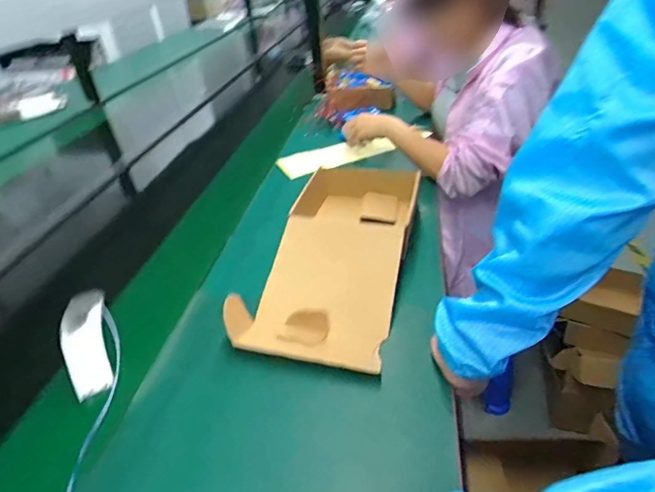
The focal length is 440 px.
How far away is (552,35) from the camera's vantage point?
82.8cm

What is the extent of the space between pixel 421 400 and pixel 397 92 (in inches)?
35.79

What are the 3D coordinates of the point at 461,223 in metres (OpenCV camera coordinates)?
(0.299, -0.051, 0.971)

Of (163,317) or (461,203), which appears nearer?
(461,203)

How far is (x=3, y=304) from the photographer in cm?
162.3

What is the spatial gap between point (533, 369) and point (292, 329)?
87.4 centimetres

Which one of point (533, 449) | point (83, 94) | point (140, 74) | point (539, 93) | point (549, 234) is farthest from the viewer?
point (140, 74)

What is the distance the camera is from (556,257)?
0.444 meters

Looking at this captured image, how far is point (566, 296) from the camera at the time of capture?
464 mm

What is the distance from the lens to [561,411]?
1221 mm

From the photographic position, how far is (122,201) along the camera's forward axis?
5.976 ft

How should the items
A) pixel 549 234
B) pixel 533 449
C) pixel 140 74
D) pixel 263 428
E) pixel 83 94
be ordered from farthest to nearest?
pixel 140 74 → pixel 83 94 → pixel 533 449 → pixel 263 428 → pixel 549 234

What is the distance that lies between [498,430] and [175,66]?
2.429 metres

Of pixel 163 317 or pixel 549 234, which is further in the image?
pixel 163 317

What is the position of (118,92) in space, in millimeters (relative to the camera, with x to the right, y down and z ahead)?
(-1138, -837, 2381)

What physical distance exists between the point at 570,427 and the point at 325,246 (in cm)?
99.6

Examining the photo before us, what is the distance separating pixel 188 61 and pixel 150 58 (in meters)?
0.218

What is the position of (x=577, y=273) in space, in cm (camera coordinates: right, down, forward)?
(26.2, 2.9, 45.6)

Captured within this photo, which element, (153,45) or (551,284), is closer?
(551,284)

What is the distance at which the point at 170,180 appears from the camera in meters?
1.952

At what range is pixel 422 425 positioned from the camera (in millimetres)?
519

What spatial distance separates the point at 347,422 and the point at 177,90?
2.509m

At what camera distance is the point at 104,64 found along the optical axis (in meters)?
2.155
